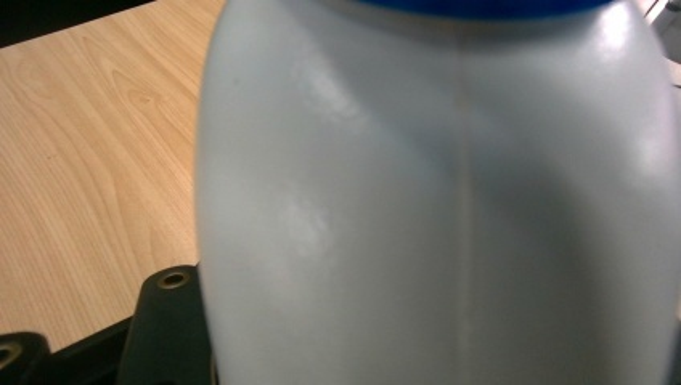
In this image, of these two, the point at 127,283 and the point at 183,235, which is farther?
the point at 183,235

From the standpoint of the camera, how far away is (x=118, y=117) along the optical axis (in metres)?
0.315

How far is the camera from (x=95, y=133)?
0.993 feet

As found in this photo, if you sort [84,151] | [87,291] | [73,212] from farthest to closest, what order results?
[84,151] > [73,212] > [87,291]

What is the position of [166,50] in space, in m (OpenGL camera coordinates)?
(-0.189, 0.154, -0.377)

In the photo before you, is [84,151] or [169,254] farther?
[84,151]

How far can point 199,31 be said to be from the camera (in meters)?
0.402

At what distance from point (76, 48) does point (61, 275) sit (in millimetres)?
268

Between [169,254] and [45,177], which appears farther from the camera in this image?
[45,177]

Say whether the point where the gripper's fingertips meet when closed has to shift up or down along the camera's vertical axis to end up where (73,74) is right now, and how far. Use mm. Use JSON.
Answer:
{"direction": "up", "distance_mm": 124}

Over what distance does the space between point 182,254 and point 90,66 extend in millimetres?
250

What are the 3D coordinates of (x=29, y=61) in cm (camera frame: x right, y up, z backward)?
(-31.4, 13.2, -35.2)

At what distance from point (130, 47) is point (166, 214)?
0.755 ft

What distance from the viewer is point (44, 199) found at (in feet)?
0.858

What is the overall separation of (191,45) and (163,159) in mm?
166

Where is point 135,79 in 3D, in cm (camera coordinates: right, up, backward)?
(-20.4, 11.3, -34.7)

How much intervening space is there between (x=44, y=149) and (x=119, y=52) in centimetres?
14.1

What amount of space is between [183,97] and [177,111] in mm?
21

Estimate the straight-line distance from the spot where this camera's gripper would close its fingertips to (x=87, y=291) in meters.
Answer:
0.214

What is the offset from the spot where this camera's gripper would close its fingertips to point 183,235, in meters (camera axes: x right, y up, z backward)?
(-0.122, -0.025, -0.140)

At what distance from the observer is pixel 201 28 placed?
1.335ft

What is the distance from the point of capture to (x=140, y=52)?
373 millimetres

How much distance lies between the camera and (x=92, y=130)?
30.4cm

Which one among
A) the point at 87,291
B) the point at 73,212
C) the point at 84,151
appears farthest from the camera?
the point at 84,151

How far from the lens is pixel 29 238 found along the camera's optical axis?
24.3 centimetres

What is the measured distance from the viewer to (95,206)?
26.1 cm
